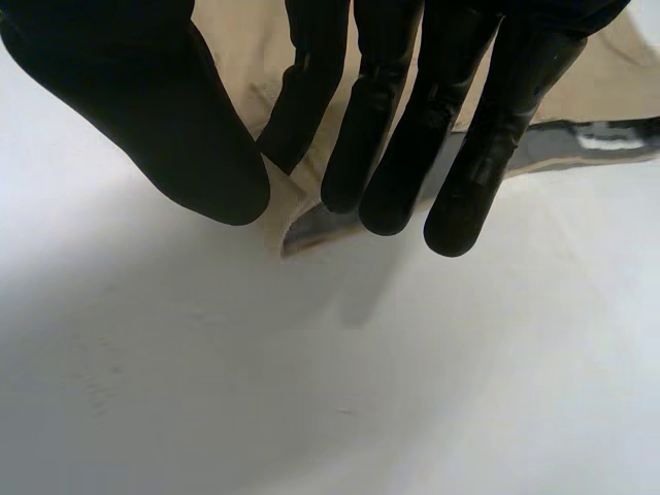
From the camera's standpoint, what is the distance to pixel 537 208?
8.96 inches

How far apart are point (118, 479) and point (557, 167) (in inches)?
10.59

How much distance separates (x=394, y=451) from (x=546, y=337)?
97 mm

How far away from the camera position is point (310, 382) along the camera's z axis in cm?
16.0

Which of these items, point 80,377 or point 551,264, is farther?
point 551,264

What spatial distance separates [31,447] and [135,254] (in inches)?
2.91

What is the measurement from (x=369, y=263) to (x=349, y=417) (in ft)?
0.212

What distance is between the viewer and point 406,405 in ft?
0.553

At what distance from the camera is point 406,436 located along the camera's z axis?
0.540 feet

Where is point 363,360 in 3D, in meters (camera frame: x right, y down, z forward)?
(0.015, 0.048, 0.168)

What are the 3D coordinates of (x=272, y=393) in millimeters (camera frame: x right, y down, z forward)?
(-20, 57, 155)

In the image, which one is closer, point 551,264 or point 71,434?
point 71,434

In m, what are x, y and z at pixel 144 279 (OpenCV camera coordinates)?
(-0.069, 0.014, 0.155)

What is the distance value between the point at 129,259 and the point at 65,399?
0.177 feet

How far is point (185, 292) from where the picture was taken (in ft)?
0.515

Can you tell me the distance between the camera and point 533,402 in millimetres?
187

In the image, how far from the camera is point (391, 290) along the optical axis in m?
0.182

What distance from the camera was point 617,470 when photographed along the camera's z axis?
18.9cm

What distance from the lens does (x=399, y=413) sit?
16.7cm

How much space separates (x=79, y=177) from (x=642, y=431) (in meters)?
0.288
